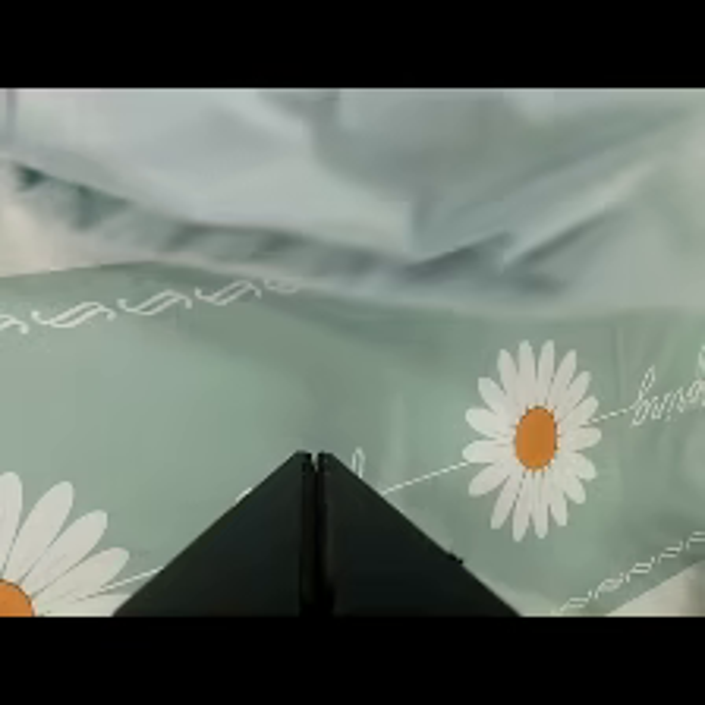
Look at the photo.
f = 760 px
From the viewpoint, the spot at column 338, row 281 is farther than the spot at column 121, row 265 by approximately 59mm.
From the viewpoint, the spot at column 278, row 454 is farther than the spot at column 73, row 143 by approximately 54mm.
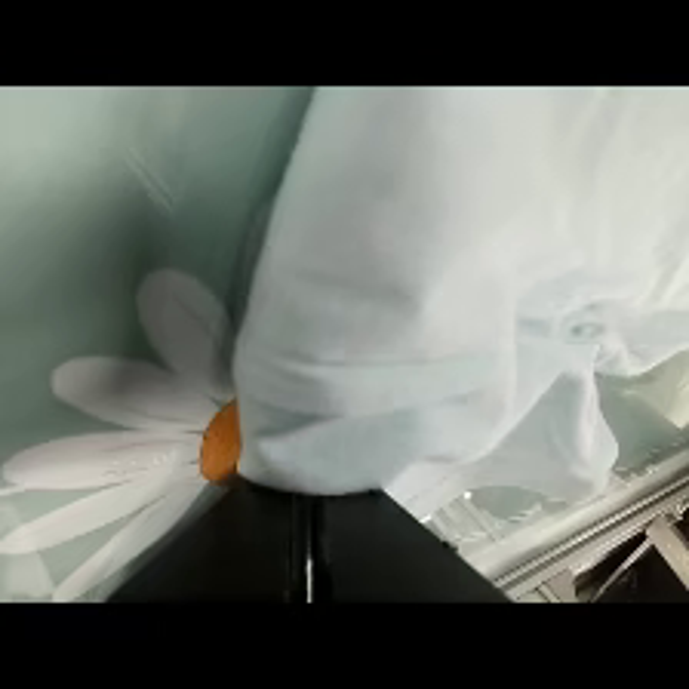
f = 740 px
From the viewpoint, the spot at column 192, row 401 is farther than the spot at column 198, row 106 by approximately 42mm.
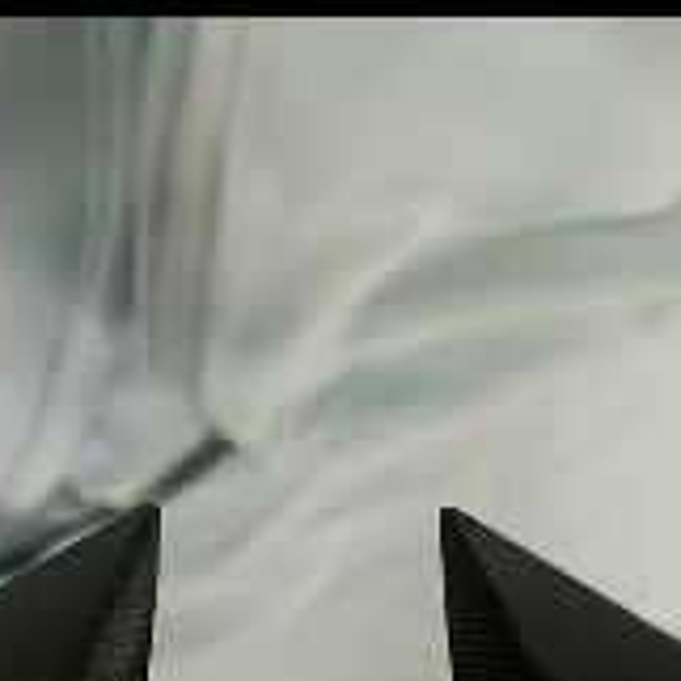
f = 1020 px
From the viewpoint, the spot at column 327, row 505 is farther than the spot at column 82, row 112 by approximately 94mm.
